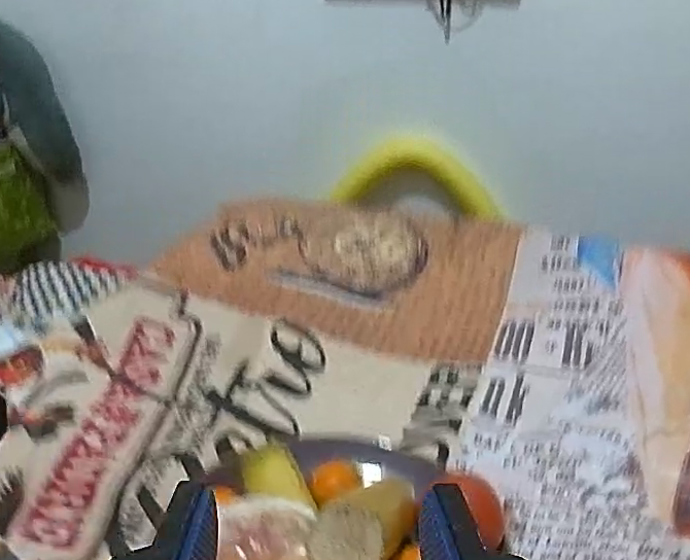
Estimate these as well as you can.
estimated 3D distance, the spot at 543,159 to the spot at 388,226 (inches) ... 29.4
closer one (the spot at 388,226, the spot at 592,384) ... spot at 592,384
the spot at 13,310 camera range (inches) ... 31.6
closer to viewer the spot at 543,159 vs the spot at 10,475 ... spot at 10,475
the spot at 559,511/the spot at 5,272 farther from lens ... spot at 5,272
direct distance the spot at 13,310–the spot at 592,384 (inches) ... 28.9
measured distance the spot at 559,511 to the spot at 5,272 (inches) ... 61.9
